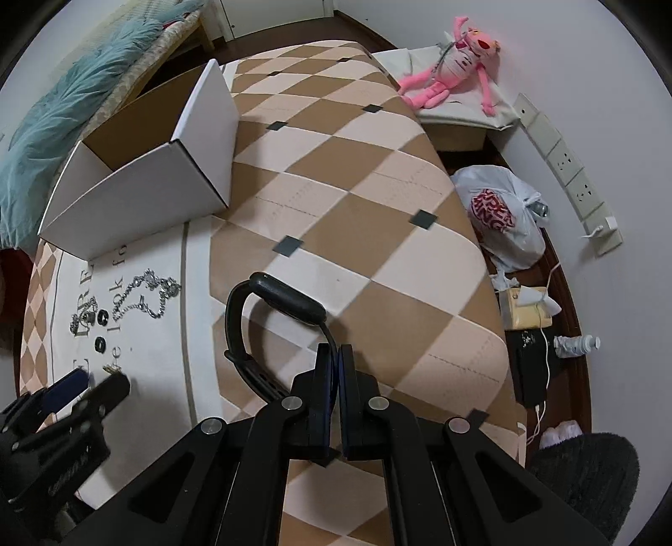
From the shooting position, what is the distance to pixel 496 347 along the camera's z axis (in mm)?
122

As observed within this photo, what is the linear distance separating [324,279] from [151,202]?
0.126 meters

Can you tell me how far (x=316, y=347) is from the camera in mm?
133

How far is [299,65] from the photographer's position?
0.224 meters

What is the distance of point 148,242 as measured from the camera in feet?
0.542

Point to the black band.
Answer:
(273, 302)

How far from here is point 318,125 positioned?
0.597 feet

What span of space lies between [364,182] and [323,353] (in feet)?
0.367

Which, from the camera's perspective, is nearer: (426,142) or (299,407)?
(299,407)

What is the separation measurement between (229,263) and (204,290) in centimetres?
2.4

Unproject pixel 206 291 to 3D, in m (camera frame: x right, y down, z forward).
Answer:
(-0.080, 0.003, 0.148)

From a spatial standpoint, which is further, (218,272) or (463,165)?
(463,165)

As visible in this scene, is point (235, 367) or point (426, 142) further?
point (426, 142)

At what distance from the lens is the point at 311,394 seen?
8.6 cm

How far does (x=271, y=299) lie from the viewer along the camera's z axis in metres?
0.112

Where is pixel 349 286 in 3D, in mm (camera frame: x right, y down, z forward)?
(9, 0, 141)

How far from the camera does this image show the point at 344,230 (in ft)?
0.495

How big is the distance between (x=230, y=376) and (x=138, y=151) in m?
0.253
